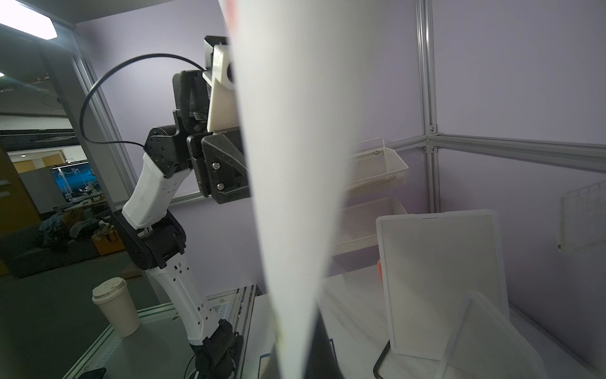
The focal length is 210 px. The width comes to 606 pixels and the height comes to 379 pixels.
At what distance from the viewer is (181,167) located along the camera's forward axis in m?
0.338

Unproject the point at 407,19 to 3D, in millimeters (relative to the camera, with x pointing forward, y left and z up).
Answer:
(648, -332, 470)

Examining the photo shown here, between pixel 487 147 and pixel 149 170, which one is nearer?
pixel 149 170

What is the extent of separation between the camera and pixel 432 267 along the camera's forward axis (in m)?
0.465

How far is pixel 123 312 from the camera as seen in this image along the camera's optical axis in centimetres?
72.4

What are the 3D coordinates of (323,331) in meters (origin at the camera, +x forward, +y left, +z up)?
(0.075, -0.009, -0.048)

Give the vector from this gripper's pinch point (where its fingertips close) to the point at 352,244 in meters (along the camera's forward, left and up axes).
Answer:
(0.585, -0.171, -0.127)

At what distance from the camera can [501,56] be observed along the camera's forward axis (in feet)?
1.514

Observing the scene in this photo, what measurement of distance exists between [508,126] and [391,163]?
276 millimetres

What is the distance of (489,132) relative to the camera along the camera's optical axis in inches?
20.76

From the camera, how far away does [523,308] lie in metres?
0.538

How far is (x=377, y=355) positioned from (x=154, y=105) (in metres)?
0.907

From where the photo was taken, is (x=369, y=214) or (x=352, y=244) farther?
(x=369, y=214)

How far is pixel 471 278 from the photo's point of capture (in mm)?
439

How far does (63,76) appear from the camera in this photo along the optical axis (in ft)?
2.052

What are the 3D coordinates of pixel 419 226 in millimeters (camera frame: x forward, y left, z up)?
(467, -265, -84)

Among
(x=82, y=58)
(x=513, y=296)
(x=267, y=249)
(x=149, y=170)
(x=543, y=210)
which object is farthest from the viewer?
(x=82, y=58)

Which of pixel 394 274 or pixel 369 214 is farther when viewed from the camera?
pixel 369 214

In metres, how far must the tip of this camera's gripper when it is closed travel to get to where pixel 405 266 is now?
0.473

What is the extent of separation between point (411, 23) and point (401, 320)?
77.7cm

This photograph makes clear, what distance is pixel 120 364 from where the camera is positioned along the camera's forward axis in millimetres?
653

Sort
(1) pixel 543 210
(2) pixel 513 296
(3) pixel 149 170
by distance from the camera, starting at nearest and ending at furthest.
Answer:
(3) pixel 149 170
(1) pixel 543 210
(2) pixel 513 296

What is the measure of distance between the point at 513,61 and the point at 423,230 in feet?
1.229

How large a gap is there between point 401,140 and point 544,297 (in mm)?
501

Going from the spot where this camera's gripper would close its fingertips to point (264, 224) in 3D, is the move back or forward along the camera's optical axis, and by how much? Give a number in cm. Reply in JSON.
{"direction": "back", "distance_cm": 2.4}

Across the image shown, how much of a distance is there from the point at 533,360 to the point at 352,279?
58.9cm

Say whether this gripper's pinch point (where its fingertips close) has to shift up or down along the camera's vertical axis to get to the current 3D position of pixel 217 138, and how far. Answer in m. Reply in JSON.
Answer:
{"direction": "up", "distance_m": 0.093}
